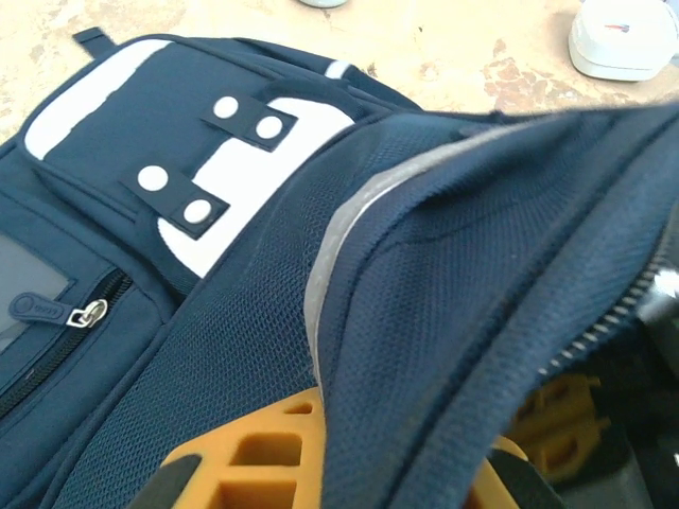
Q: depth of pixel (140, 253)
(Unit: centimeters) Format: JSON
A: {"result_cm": 21.6}
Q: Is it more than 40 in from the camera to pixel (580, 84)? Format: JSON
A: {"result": false}
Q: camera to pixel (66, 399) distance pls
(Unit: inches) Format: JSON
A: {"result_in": 7.0}
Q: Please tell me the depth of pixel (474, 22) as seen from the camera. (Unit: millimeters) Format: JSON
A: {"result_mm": 461}
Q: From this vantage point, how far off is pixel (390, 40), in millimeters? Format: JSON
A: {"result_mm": 429}
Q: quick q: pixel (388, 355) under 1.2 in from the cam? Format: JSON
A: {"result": false}
